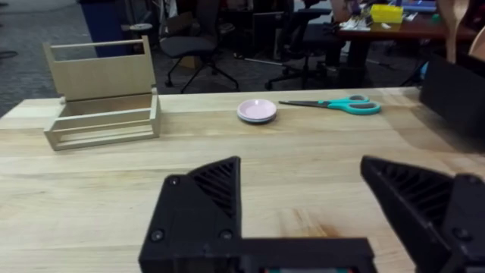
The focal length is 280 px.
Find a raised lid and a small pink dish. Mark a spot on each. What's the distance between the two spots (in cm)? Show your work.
Raised lid: pixel (103, 76), depth: about 55.3 cm
Small pink dish: pixel (258, 111), depth: about 57.0 cm
Difference in the image plane: about 31.8 cm
Depth difference = 57.0 - 55.3 = 1.7 cm
Distance = sqrt(difference in the image plane^2 + depth difference^2) = sqrt(31.8^2 + 1.7^2) = 31.8 cm
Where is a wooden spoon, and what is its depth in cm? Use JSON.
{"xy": [452, 30], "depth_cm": 45.2}
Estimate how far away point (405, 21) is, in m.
1.56
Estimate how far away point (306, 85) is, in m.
2.56
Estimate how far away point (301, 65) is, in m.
2.88
